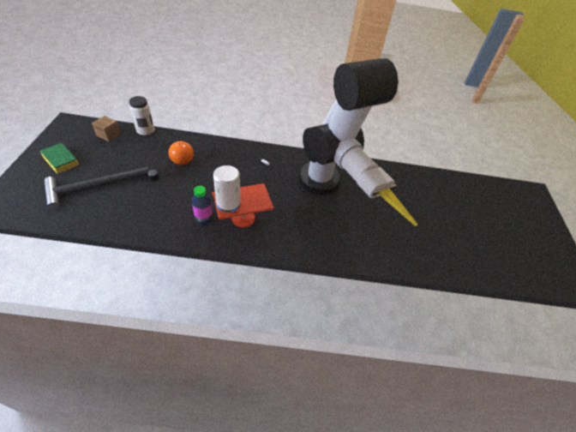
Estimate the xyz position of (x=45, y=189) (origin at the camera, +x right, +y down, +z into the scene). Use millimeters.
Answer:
(-705, -77, 1091)

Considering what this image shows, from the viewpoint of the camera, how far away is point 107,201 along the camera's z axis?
1105 mm

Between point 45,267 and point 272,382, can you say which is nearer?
point 272,382

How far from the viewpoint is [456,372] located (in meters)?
0.654

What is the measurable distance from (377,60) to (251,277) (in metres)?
1.252

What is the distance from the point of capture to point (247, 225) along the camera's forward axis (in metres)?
1.079

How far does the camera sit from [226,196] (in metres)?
0.947

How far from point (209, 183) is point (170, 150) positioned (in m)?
0.168

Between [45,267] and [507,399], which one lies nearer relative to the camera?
[507,399]

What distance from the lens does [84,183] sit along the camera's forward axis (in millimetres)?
1113

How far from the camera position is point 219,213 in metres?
1.000

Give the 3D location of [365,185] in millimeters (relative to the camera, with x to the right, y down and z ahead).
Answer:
(196, -77, 886)

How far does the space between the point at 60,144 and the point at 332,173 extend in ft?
2.922

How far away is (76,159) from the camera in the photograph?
1.209 meters

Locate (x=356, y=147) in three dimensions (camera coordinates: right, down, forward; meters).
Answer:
(0.182, -0.181, 0.935)

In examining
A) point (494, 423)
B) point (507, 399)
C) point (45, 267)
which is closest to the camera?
point (507, 399)

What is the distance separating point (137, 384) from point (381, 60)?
1.002 meters

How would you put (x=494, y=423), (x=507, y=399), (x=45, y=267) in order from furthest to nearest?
(x=45, y=267) → (x=494, y=423) → (x=507, y=399)

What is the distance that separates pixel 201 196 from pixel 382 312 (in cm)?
114.8

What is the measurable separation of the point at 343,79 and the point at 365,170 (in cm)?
22.5

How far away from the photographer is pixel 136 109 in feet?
4.043

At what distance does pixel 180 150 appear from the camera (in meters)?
1.182
